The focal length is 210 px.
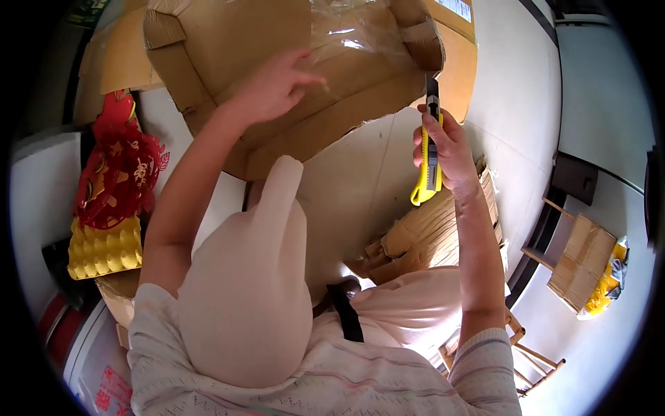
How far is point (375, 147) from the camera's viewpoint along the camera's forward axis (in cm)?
51.1

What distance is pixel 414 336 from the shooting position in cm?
35.3

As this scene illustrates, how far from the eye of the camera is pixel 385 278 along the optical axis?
52.1cm

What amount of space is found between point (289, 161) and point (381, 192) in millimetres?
309

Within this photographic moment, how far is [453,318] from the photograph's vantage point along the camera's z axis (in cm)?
34.3

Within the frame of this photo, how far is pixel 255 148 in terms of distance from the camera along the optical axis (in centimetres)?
40.0

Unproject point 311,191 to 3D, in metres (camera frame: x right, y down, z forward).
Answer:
(-0.062, -0.024, 0.537)

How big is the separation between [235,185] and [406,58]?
1.523 feet

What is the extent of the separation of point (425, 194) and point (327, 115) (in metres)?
0.226

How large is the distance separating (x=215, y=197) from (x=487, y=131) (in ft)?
2.611

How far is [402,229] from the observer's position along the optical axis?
1.606 ft

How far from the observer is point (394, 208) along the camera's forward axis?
0.562 m

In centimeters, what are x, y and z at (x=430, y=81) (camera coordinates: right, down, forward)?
(12.7, -16.1, 23.5)

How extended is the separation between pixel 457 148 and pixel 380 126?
28.6 centimetres

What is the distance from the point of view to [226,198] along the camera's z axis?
1.489 feet

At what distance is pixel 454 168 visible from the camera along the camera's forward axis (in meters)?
0.242

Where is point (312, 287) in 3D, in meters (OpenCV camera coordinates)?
(-0.075, 0.274, 0.633)
